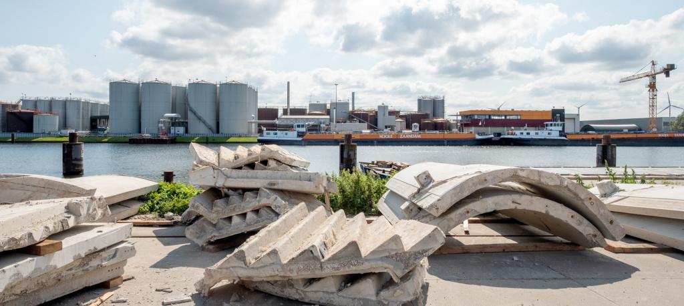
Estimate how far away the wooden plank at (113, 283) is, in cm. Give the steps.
Edges: (101, 286), (123, 278)
Actual size ≈ 20.0 cm
Size in the image = sqrt((123 - 101)^2 + (286 - 278)^2) = 23 px
Focal length ≈ 470 px
Depth = focal length * actual size / size in the image = 470 * 20.0 / 23 = 408.7 cm
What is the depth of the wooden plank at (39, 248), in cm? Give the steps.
Edges: (22, 252), (61, 242)
Actual size ≈ 27.9 cm
Size in the image = sqrt((61 - 22)^2 + (252 - 242)^2) = 40 px
Depth = focal length * actual size / size in the image = 470 * 27.9 / 40 = 327.8 cm
